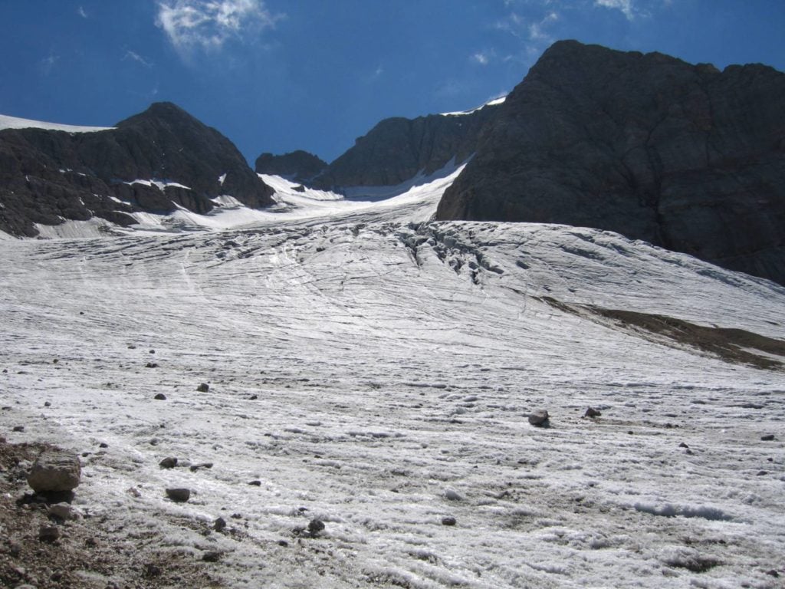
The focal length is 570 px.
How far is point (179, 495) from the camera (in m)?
5.699
